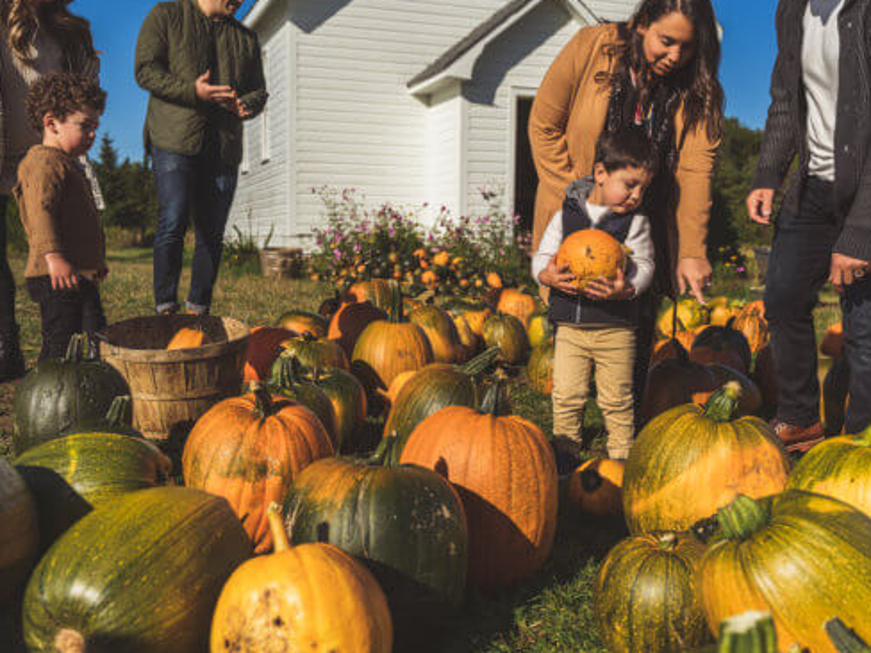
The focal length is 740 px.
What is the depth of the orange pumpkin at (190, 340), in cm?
415.6
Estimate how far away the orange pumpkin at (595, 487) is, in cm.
313.1
